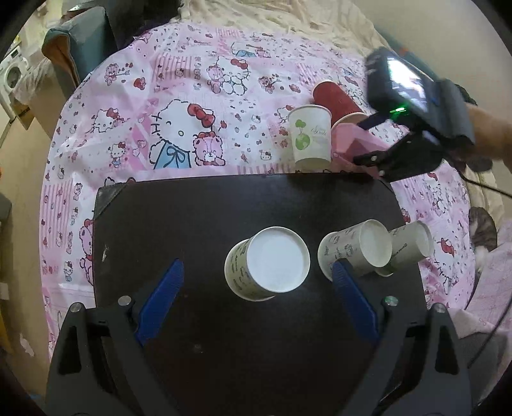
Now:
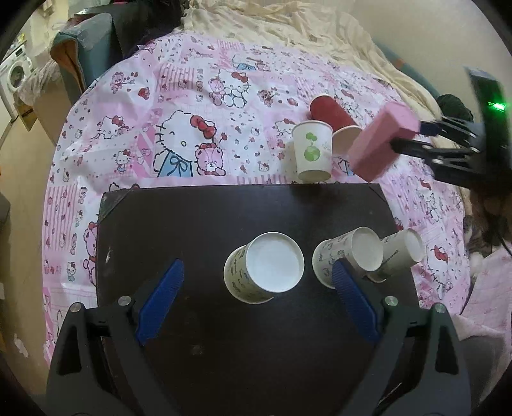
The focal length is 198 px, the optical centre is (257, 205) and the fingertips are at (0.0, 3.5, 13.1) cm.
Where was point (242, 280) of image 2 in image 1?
[243, 279]
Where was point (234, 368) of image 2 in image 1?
[235, 367]
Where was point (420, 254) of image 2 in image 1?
[428, 248]
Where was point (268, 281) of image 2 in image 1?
[270, 280]
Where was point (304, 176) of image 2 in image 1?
[303, 164]
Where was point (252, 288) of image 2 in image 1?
[254, 287]
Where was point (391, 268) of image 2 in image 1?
[399, 263]
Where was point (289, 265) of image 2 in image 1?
[292, 260]
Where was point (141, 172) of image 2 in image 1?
[137, 164]
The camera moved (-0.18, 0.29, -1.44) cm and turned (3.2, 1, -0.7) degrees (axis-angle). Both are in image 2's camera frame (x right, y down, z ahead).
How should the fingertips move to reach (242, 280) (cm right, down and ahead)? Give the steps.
In image 1: (243, 279)
Lens distortion: too large to triangulate
Depth by eye ≈ 16.7 cm
Right of the camera ≈ -1.4 cm
Down from the camera ≈ 6.8 cm
Offset = (right, down, depth) - fingertips = (-1.4, 6.8, 16.7) - (0.0, 3.5, 13.1) = (-1.4, 3.3, 3.6) cm
Would closing now pinch that exact spot? no
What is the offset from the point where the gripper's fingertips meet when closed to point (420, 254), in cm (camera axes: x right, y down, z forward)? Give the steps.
In image 1: (428, 248)
Lens distortion: too large to triangulate
Depth by eye ≈ 19.8 cm
Right of the camera ≈ 22.6 cm
Down from the camera ≈ 6.9 cm
Offset = (right, down, depth) - fingertips = (22.6, 6.9, 19.8) - (0.0, 3.5, 13.1) = (22.6, 3.4, 6.7) cm
Would closing now pinch that exact spot? no
